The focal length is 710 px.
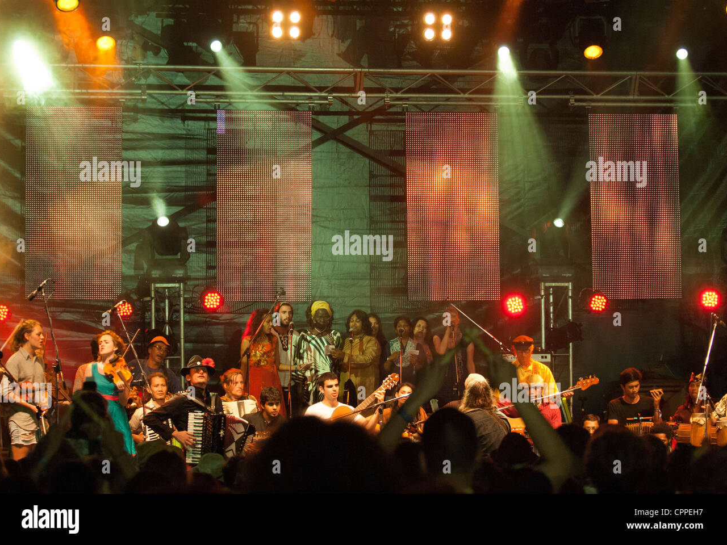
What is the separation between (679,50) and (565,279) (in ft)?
11.0

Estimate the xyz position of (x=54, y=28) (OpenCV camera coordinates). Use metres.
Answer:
(-4.10, -3.24, 9.43)

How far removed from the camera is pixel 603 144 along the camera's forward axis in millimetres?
9615

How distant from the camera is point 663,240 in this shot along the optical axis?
31.4 feet

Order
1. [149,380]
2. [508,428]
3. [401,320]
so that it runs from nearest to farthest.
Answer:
[508,428], [149,380], [401,320]

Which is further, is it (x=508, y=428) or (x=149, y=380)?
(x=149, y=380)

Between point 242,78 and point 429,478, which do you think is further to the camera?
point 242,78

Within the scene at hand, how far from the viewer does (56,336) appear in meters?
9.67

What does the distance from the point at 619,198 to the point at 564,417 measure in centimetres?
304

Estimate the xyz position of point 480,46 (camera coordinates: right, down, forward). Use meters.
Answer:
(1.68, -3.25, 10.23)

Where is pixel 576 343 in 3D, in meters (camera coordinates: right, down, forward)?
(3.02, 1.01, 10.08)

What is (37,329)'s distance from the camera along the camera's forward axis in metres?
7.30

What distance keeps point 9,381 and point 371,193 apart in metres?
5.24

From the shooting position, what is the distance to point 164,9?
966 centimetres

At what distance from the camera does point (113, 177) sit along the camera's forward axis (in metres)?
9.26

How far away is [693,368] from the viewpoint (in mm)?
9921

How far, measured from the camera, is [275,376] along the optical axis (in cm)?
867

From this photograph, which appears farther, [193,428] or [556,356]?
[556,356]

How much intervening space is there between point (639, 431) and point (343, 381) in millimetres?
3530

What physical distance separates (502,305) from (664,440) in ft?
11.3

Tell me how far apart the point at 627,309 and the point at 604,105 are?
9.64ft

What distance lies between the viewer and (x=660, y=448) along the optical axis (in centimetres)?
316

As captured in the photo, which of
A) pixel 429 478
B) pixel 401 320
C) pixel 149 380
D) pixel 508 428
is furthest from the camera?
pixel 401 320
